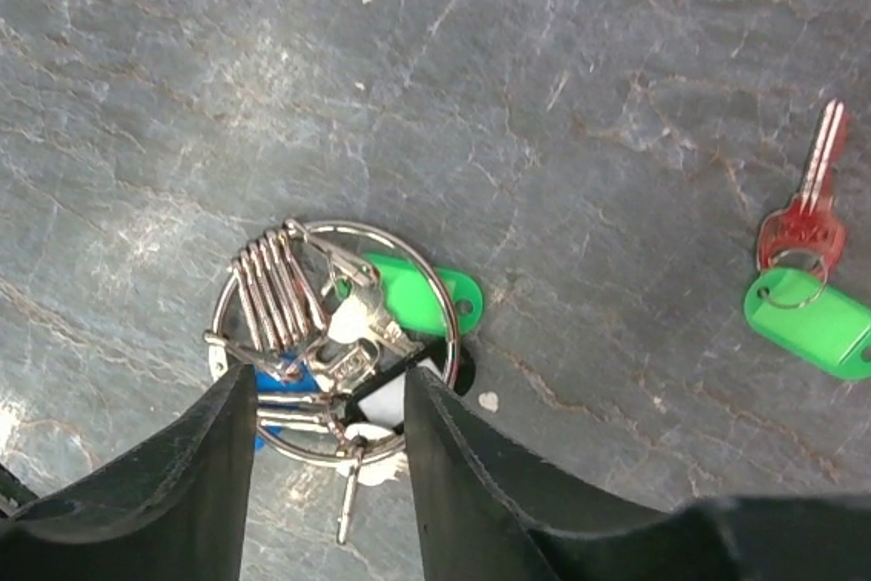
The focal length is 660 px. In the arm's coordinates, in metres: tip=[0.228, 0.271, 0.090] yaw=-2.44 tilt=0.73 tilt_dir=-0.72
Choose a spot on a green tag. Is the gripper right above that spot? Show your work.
Green tag: pixel (836, 332)
Spot straight below the gripper: (361, 318)
Error right in the image ≈ 0.147 m
Error up in the image ≈ -0.001 m
Image right, in the arm's axes = (cos(yaw), sin(yaw)) = (cos(-2.44), sin(-2.44)) = (-0.764, -0.645)
Image up, in the arm's axes = (-sin(yaw), cos(yaw)) = (0.645, -0.764)
Move = error right · image right + error up · image up = 0.147 · (-0.764, -0.645) + (-0.001) · (0.645, -0.764) = (-0.113, -0.094) m
New position = tip + move = (0.228, 0.271) + (-0.113, -0.094) = (0.115, 0.177) m
Distance to move = √((-0.113)² + (-0.094)²) = 0.147 m
Lined up (within 0.02 m)? 0.147 ≥ 0.02, so no
